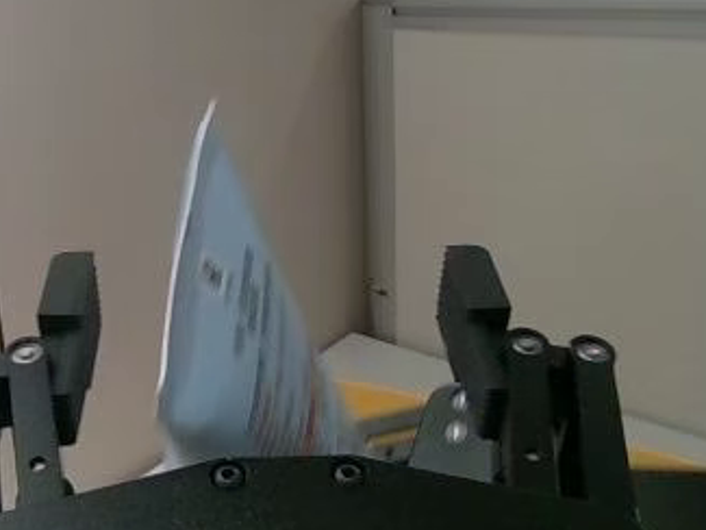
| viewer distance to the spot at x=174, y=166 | 63.4 centimetres |
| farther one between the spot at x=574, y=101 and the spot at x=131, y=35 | the spot at x=574, y=101 |
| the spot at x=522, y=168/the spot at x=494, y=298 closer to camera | the spot at x=494, y=298 |
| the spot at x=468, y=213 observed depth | 80.0 centimetres |
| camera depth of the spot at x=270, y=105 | 71.1 centimetres |
